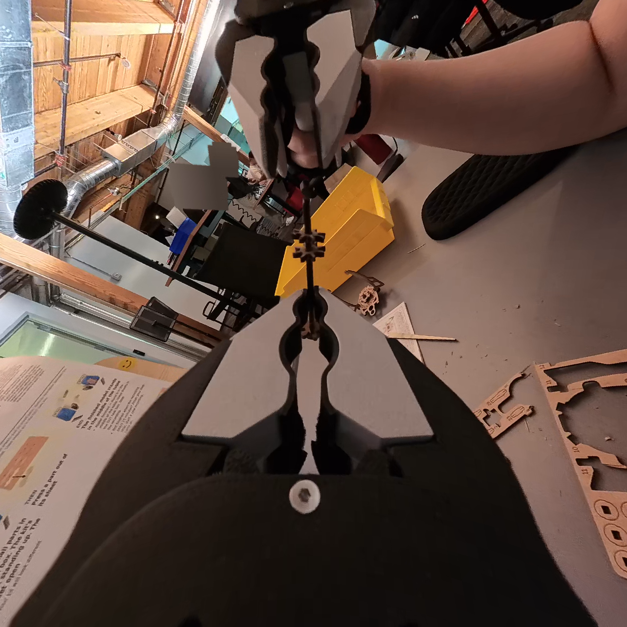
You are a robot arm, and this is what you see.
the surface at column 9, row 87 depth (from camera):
184.5 centimetres
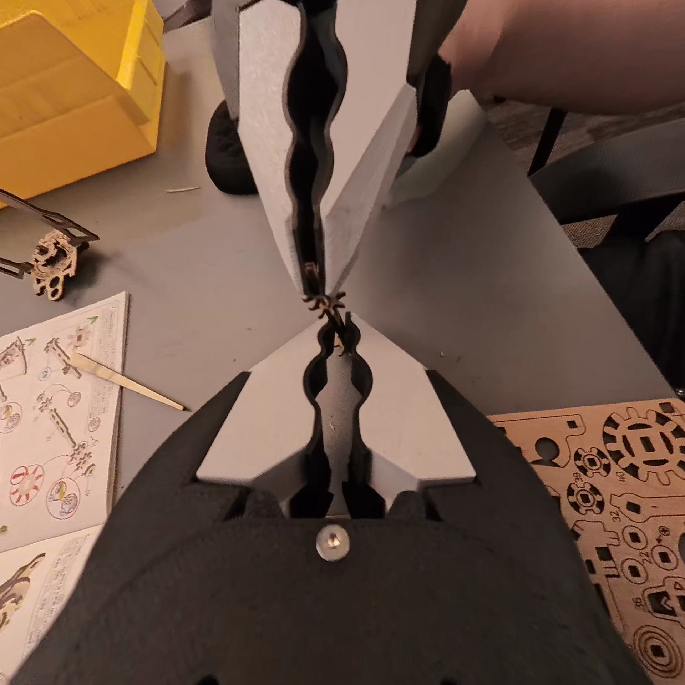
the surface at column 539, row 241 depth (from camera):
16.8 centimetres
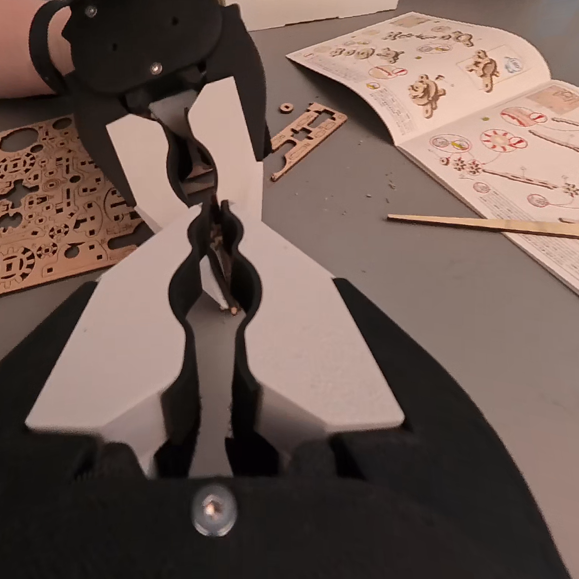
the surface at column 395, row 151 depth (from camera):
27.0 centimetres
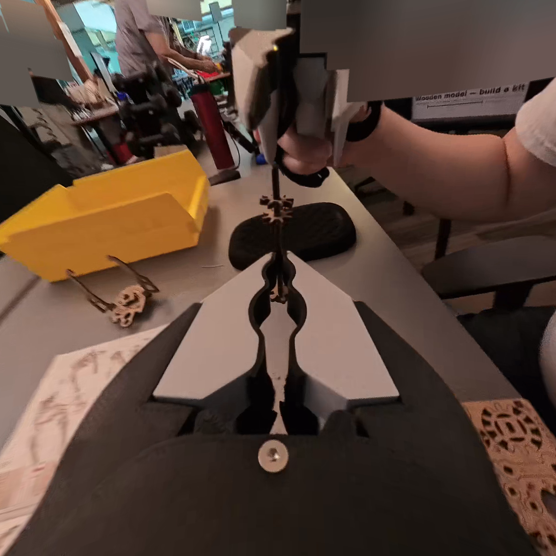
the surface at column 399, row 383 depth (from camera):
6.7 centimetres
